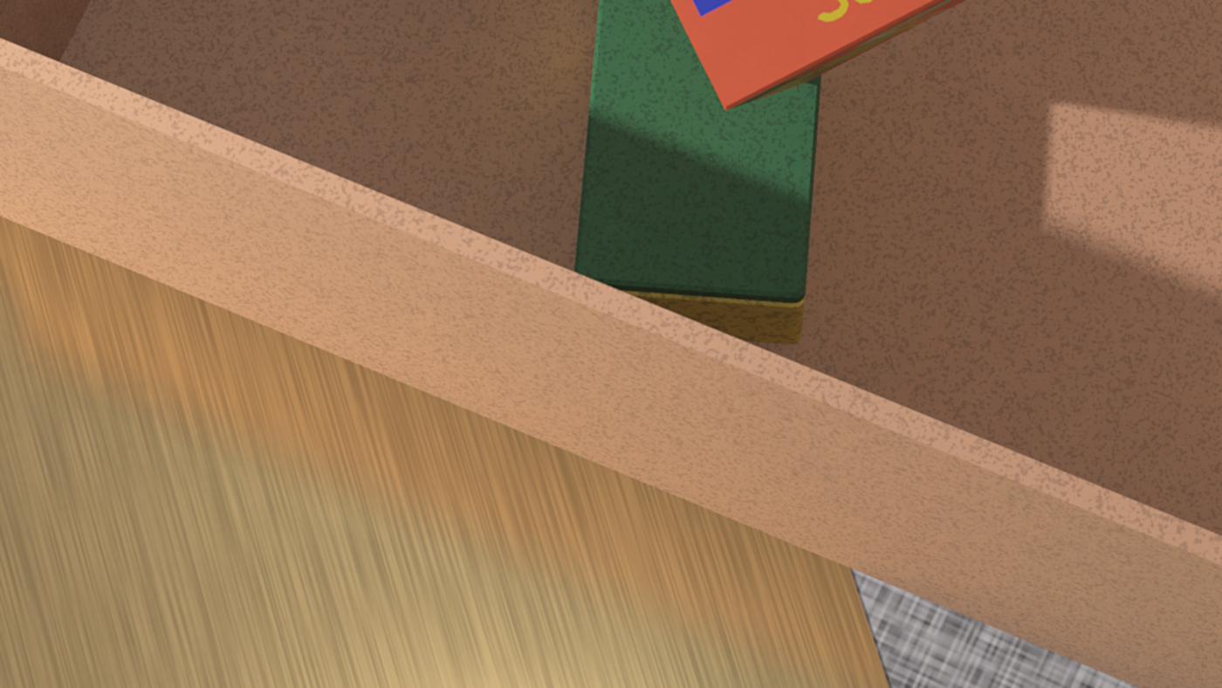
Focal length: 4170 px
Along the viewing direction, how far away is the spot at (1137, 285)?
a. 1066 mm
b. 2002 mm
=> a. 1066 mm
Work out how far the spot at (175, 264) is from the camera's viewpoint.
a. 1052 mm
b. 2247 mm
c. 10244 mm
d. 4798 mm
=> a. 1052 mm
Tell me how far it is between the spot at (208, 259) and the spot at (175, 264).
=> 20 mm
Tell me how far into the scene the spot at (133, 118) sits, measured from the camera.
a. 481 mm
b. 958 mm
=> b. 958 mm
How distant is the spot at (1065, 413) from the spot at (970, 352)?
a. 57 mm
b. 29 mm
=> b. 29 mm
